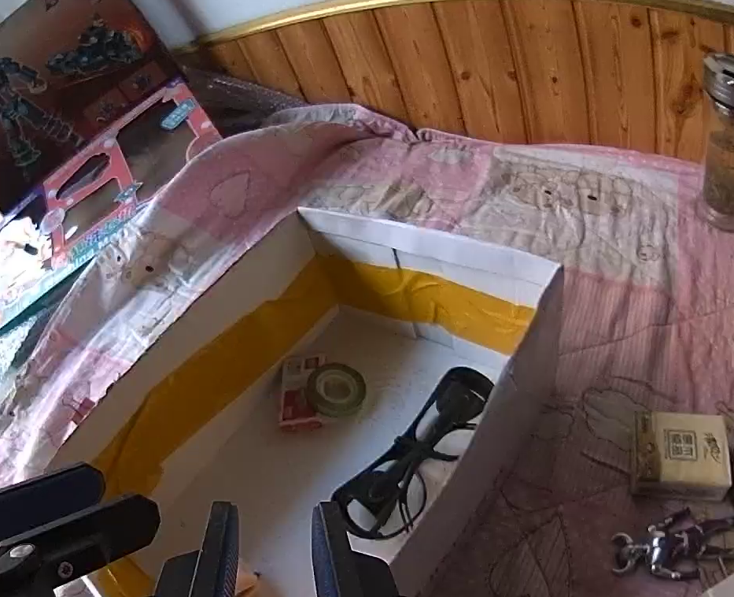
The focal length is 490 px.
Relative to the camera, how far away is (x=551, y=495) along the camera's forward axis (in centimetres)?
29.6

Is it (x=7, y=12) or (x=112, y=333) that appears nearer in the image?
(x=112, y=333)

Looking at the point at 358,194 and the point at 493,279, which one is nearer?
the point at 493,279

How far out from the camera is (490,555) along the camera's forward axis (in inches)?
10.84

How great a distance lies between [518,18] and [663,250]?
31.7 centimetres

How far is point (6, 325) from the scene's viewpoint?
59.1 centimetres

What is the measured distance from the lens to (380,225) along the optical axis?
356 mm

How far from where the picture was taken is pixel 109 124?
0.769 meters

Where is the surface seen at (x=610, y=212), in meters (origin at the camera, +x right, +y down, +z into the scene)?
(0.280, -0.108, 0.500)

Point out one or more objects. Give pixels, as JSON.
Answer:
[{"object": "beige box", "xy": [684, 457]}]

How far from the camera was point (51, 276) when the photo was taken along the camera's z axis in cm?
62.1

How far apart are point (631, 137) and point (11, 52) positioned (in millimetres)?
986

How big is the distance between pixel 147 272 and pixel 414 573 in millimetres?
542

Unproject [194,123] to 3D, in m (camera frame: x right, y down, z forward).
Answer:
(-0.254, -0.286, 0.697)

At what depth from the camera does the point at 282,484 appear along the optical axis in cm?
35.0

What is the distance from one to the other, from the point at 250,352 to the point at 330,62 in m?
0.530

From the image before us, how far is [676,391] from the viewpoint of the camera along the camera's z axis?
1.066 ft

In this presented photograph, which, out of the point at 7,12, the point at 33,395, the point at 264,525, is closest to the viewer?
the point at 264,525
